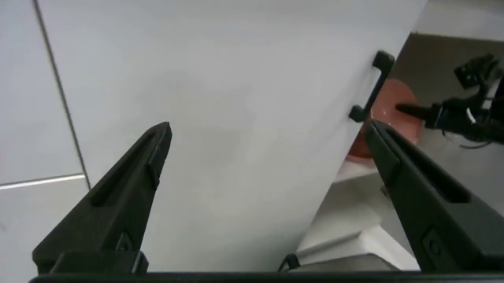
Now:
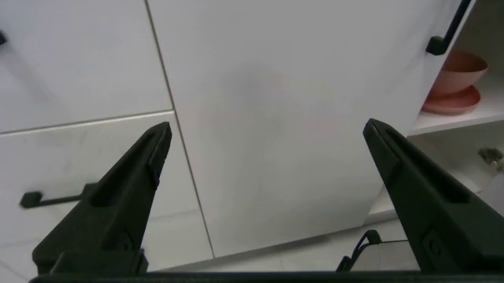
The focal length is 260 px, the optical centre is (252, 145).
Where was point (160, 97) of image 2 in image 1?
[65, 160]
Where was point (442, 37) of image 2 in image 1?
[362, 108]
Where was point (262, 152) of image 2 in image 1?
[192, 211]
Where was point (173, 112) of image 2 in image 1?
[83, 175]
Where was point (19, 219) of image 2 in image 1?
out of view
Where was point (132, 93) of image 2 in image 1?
[23, 156]
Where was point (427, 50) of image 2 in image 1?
[349, 116]
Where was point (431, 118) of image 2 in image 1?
[348, 166]
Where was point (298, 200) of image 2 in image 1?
[228, 252]
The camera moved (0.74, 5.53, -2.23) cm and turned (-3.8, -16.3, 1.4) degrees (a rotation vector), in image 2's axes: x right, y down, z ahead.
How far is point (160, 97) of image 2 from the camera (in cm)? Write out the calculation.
In image 1: (65, 160)
Lens distortion: small
Corrected for the turn = (65, 160) rotated by (3.8, 16.3, -1.4) degrees = (161, 145)
Disparity in y = 145 - 97 = 48 px
Pixels from centre = 145 - 145 = 0 px
Depth = (focal length * move down - pixels from centre * move ahead) / disparity = (260 * 5.53 - 0 * (-2.23)) / 48 = (1437.8 - 0) / 48 = 1437.8 / 48 = 30.0 cm
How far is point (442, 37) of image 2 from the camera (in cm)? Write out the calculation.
In image 1: (362, 108)
Lens distortion: small
Corrected for the turn = (362, 108) rotated by (3.8, 16.3, -1.4) degrees = (465, 77)
Disparity in y = 77 - 37 = 40 px
Pixels from centre = 77 - 145 = -68 px
Depth = (focal length * move down - pixels from centre * move ahead) / disparity = (260 * 5.53 - (-68) * (-2.23)) / 40 = (1437.8 - 151.64) / 40 = 1286.16 / 40 = 32.2 cm
